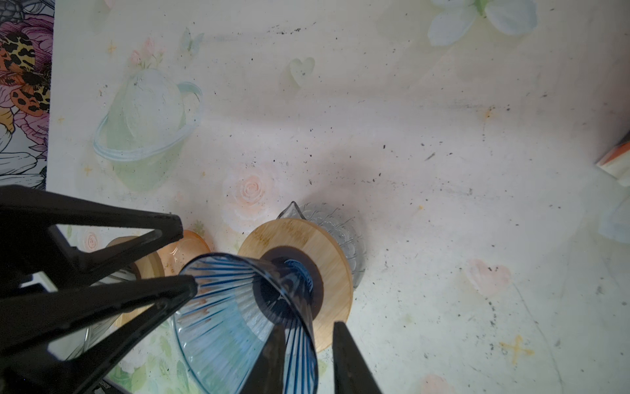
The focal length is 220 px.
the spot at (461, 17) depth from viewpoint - 0.219 meters
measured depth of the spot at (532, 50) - 0.202 meters
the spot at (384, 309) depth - 0.251 meters
